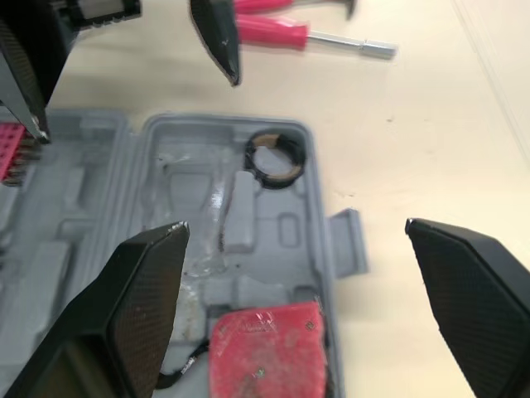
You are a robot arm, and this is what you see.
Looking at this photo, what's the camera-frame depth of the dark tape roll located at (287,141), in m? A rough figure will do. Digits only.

0.23

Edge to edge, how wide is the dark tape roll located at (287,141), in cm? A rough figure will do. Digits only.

4

